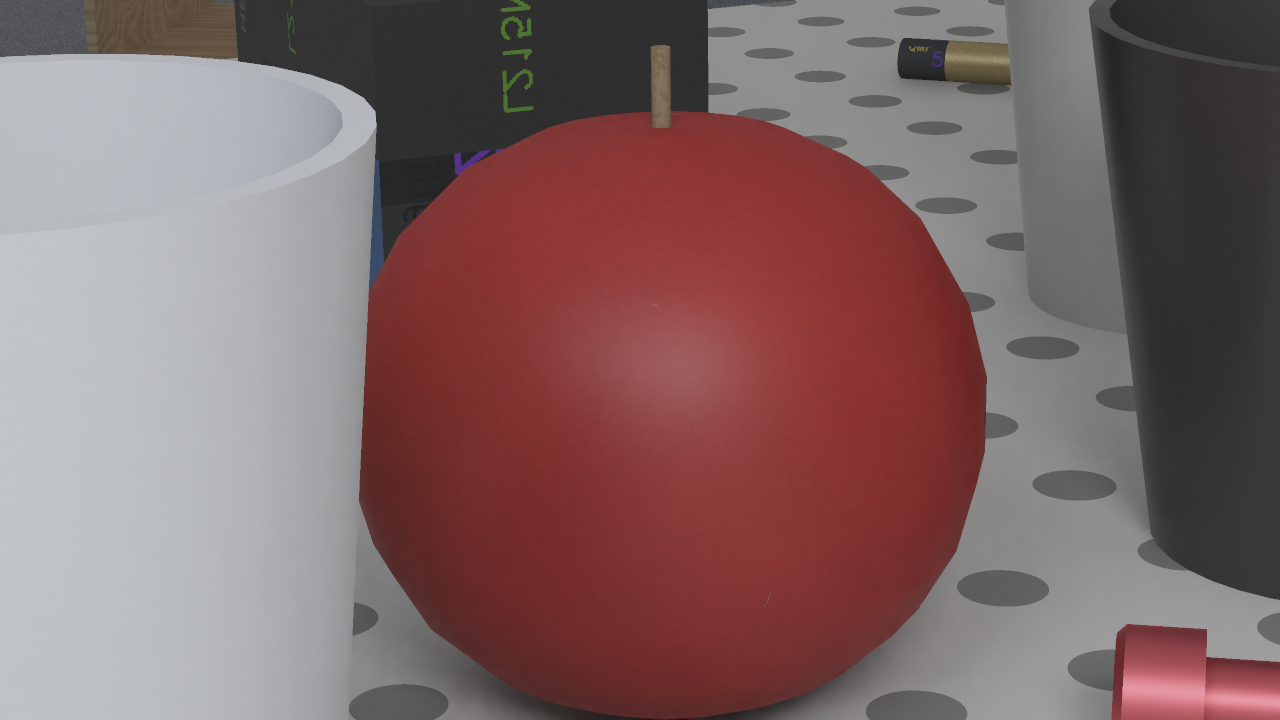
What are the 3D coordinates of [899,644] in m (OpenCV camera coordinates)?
(0.036, 0.040, 0.387)

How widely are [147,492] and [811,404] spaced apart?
0.386 feet

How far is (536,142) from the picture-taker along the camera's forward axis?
354 mm

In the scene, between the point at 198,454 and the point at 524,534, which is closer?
the point at 198,454

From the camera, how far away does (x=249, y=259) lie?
0.23 m

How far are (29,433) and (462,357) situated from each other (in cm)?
11.6

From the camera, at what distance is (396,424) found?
0.34 metres

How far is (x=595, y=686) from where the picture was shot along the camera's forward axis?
34.2 centimetres

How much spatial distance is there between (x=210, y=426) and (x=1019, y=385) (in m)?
0.28

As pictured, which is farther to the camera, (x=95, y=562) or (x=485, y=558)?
(x=485, y=558)

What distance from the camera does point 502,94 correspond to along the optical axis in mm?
499

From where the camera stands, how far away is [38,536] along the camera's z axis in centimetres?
22.4

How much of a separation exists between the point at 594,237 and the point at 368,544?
0.358ft

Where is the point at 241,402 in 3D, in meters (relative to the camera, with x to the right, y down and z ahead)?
(-0.033, 0.004, 0.229)

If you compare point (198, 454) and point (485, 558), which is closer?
point (198, 454)

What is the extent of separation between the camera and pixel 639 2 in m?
0.50

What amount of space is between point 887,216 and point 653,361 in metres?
0.04

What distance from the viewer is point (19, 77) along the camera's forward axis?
0.889 feet

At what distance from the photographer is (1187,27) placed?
42.6 cm

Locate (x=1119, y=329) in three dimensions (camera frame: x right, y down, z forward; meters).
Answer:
(0.089, -0.006, 0.515)

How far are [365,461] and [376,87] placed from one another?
0.15 metres
